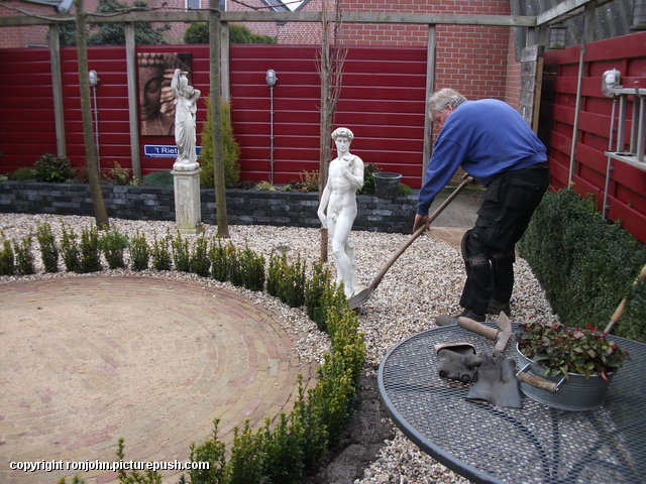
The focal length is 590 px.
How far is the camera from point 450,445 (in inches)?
88.7

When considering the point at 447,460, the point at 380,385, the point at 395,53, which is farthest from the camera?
the point at 395,53

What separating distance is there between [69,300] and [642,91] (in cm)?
560

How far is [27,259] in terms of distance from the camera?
7102mm

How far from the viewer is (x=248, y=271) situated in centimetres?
663

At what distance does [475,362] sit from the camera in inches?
107

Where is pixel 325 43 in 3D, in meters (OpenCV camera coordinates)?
(0.03, -2.39, 7.16)

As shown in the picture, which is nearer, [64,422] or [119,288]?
[64,422]

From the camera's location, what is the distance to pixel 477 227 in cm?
513

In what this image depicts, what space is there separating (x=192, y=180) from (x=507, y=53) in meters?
7.33

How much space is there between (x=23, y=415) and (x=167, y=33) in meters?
27.1

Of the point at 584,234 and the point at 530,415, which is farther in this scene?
the point at 584,234

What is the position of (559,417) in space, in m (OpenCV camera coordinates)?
(0.96, 0.71, 2.41)

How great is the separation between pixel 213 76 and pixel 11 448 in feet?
19.2

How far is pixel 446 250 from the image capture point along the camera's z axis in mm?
8266

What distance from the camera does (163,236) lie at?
8.86 m

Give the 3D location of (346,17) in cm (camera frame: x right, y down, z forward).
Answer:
(37, -353, 936)

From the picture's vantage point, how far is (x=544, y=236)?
244 inches

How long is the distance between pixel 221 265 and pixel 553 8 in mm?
5370

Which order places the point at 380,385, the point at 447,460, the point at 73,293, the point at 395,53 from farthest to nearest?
the point at 395,53
the point at 73,293
the point at 380,385
the point at 447,460

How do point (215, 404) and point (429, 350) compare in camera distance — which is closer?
point (429, 350)

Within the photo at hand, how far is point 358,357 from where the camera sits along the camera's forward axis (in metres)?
4.06

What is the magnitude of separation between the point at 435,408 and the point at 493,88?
11096 millimetres
